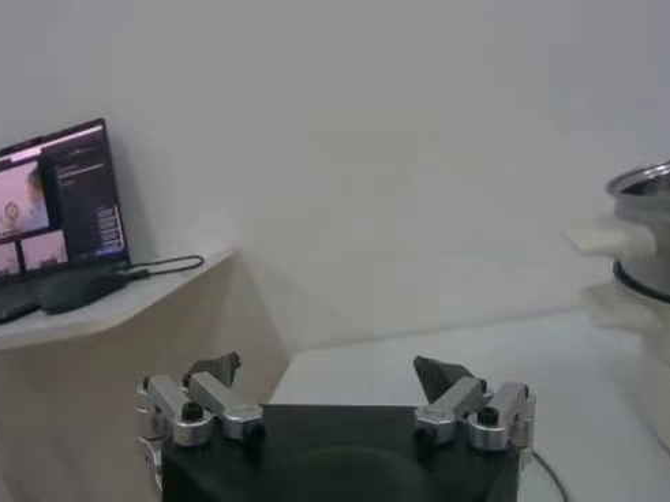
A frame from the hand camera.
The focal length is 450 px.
For the surface at <422, 306> and the surface at <618, 194>, which is farther from the camera?

the surface at <422, 306>

From where this photo was taken, how far away is the laptop seen at <36, 205>?

about 76.9 cm

is the camera less than 40 cm away from the surface at <142, 160>

no

So how far away from us is the surface at <70, 231> in this picture?

about 76.0 cm

Need depth of the surface at <179, 113> from the camera.

about 72.7 cm

Depth reading at the surface at <268, 70>?

about 68.9 cm

